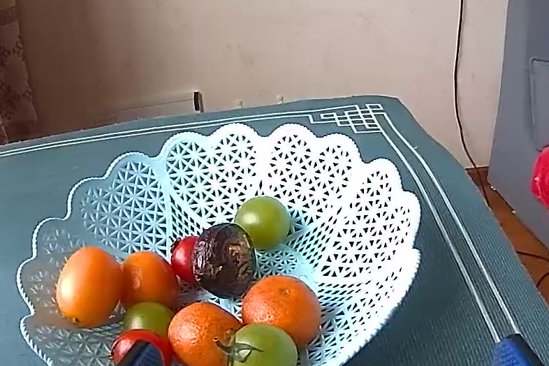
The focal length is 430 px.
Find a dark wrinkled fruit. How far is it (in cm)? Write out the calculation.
Pixel: (221, 253)
Opposite edges: (224, 223), (224, 297)
Size in the image = 297 - 223 = 74 px
Physical size ≈ 4.0 cm
Distance from the camera = focal length * physical size / size in the image = 430 * 4.0 / 74 = 23.2 cm
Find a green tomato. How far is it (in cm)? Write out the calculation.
Pixel: (264, 218)
Opposite edges: (247, 200), (281, 241)
Size in the image = sqrt((281 - 247)^2 + (241 - 200)^2) = 53 px
Physical size ≈ 3.2 cm
Distance from the camera = focal length * physical size / size in the image = 430 * 3.2 / 53 = 26.0 cm
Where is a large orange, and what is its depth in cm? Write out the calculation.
Pixel: (283, 303)
Opposite edges: (248, 290), (320, 323)
Size in the image = sqrt((320 - 248)^2 + (323 - 290)^2) = 79 px
Physical size ≈ 3.7 cm
Distance from the camera = focal length * physical size / size in the image = 430 * 3.7 / 79 = 20.1 cm
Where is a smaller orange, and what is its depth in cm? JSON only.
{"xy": [148, 275], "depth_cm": 21.4}
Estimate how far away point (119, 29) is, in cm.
116.2
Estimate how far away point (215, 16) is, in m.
1.217
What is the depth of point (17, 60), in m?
1.046
